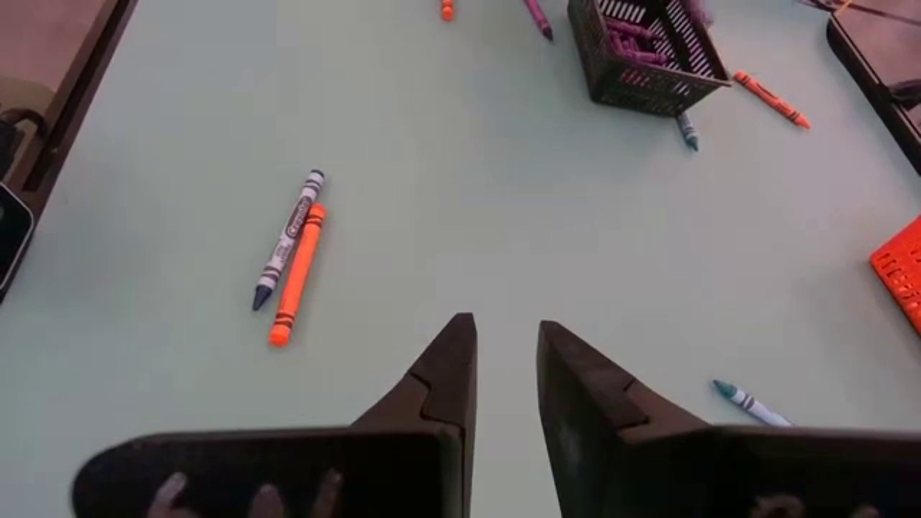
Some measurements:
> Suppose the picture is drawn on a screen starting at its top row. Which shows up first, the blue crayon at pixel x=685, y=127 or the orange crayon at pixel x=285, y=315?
the blue crayon
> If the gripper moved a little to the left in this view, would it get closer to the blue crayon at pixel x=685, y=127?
no
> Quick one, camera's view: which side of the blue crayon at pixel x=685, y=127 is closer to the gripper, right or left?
left
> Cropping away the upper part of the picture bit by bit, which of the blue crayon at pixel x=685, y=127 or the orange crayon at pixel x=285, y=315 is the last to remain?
the orange crayon
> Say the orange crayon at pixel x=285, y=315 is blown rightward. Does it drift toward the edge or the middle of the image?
the middle
